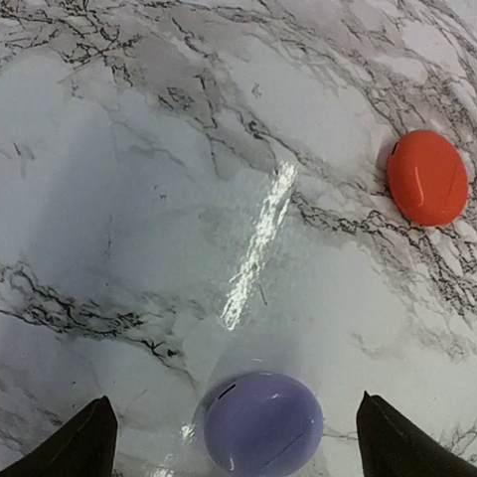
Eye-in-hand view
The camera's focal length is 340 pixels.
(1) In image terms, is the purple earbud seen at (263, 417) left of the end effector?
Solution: nope
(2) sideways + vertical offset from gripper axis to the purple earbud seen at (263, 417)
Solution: Right 0.4 inches, down 1.0 inches.
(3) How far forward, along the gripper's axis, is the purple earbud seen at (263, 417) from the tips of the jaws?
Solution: Approximately 0.8 inches.
